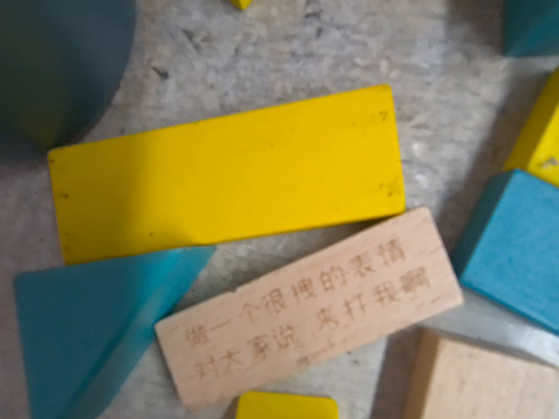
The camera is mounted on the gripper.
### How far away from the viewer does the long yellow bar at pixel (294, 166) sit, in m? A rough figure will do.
0.09m or so.

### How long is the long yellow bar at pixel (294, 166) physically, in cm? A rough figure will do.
9cm end to end.

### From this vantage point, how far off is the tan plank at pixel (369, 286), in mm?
I'd estimate 93mm.

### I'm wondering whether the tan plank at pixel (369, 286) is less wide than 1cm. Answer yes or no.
no

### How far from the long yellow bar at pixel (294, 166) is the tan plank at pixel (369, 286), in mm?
Looks like 33mm.

